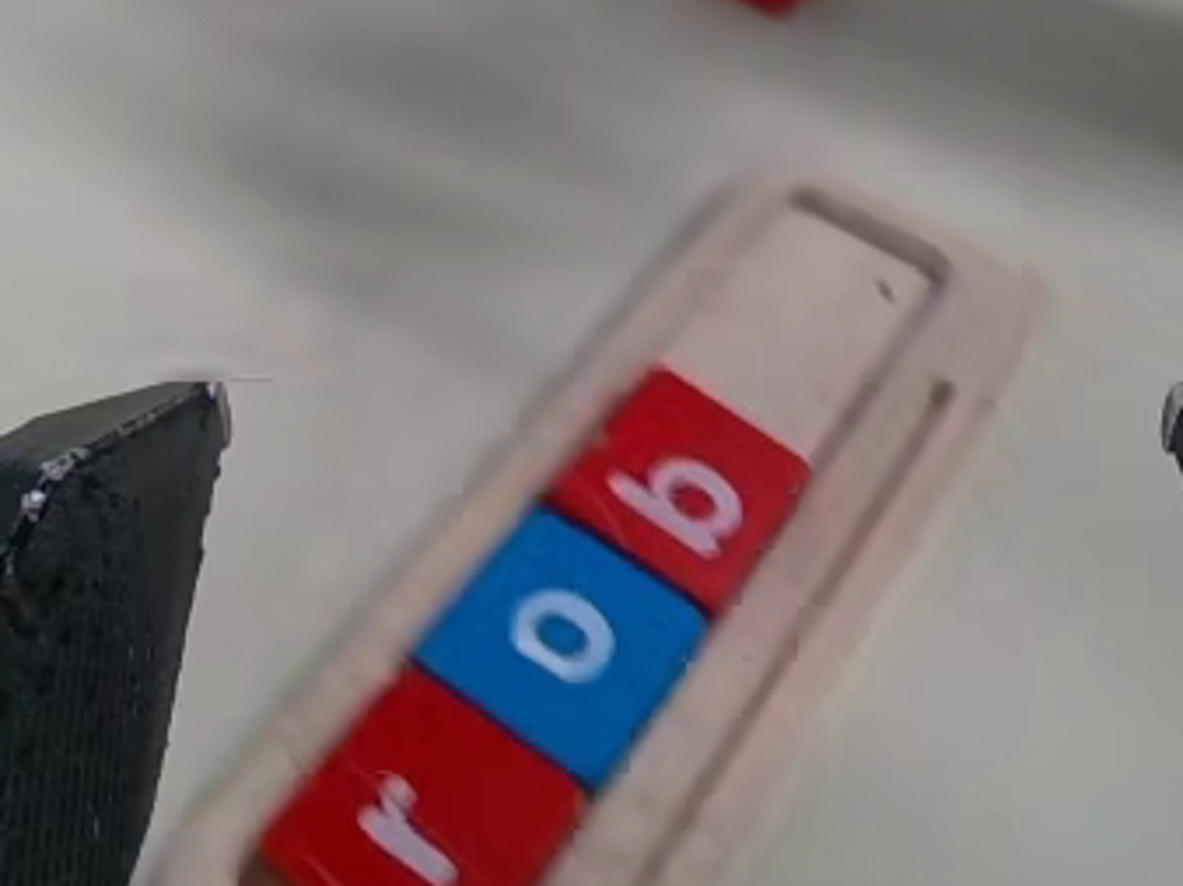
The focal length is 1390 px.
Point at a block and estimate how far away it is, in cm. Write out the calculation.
Position in the image: (561, 639)
Edge pixels: (474, 575), (655, 707)
Size in pixels = √((655 − 474)² + (707 − 575)²) = 224 px
Actual size ≈ 3.1 cm
Depth = focal length × actual size ÷ size in pixels = 1390 × 3.1 ÷ 224 = 19.2 cm
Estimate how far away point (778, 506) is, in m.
0.207
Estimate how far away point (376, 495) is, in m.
0.203
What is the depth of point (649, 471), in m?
0.209
